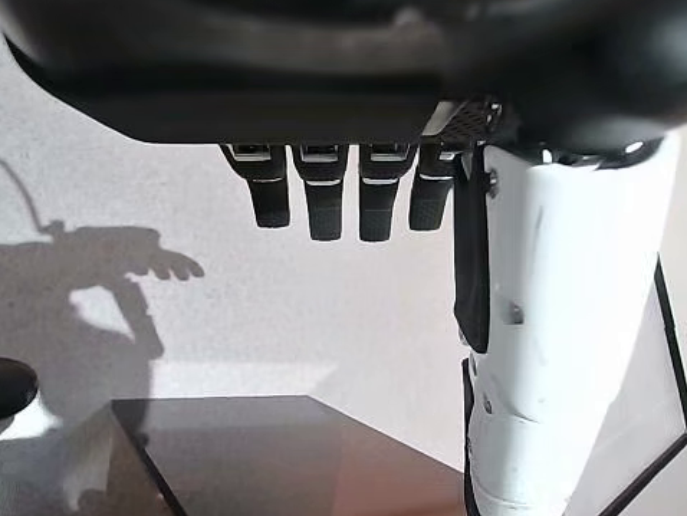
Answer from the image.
1. Which one is closer up, pixel column 17, row 265 or pixel column 200, row 348? Reply in plain English.
Comparing pixel column 17, row 265 and pixel column 200, row 348, the smaller distance from the camera belongs to pixel column 17, row 265.
2. Which has the larger distance to the camera, pixel column 15, row 470 or pixel column 233, row 210? Reply in plain English.
Of the two, pixel column 15, row 470 and pixel column 233, row 210, the farther is pixel column 233, row 210.
3. From this vantage point, how far off is pixel column 76, row 469? Reply in plain English.
The distance from the camera to pixel column 76, row 469 is 516 mm.
4. How do pixel column 681, row 186 and pixel column 99, row 242 compare, which is closer to the camera? Reply in plain English.
Comparing pixel column 681, row 186 and pixel column 99, row 242, the smaller distance from the camera belongs to pixel column 99, row 242.
5. How far does pixel column 17, row 265 sit from pixel column 15, row 470? Reply in plain English.
The actual distance between pixel column 15, row 470 and pixel column 17, row 265 is close to 217 mm.
